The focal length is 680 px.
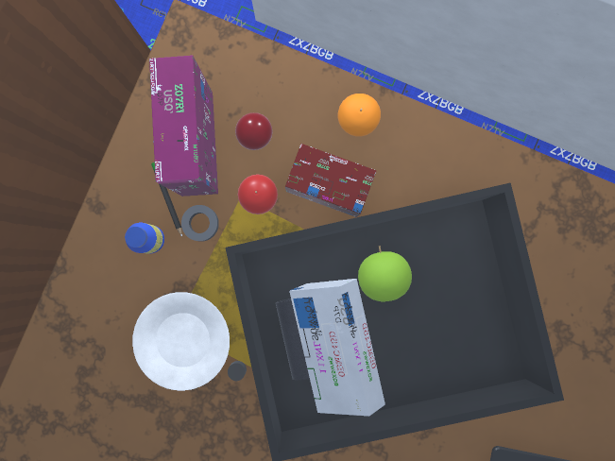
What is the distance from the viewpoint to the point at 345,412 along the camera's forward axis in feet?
3.028

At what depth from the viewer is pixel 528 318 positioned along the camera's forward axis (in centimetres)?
96.9

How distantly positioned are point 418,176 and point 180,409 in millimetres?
515

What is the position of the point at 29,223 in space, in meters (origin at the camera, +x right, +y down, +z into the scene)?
(-0.552, -0.014, 1.330)

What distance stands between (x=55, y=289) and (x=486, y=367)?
2.225ft

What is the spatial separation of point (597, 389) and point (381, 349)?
0.330 meters

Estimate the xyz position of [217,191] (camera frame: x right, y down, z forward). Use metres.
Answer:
(-0.140, -0.061, 1.059)

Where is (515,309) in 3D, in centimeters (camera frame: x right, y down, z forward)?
(30.5, 11.6, 102.1)

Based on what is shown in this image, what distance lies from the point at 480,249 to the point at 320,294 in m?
0.294

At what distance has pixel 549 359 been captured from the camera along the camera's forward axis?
936 mm

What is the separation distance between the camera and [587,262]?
1.064 m

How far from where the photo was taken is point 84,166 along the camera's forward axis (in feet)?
4.888

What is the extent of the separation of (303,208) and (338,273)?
0.376ft

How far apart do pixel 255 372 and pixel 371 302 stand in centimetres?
22.5

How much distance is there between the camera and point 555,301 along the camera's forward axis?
41.78 inches

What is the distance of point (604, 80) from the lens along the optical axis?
129.2 cm

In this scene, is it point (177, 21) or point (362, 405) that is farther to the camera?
point (177, 21)

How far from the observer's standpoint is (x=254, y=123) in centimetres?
101.4

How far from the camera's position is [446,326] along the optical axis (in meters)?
1.054
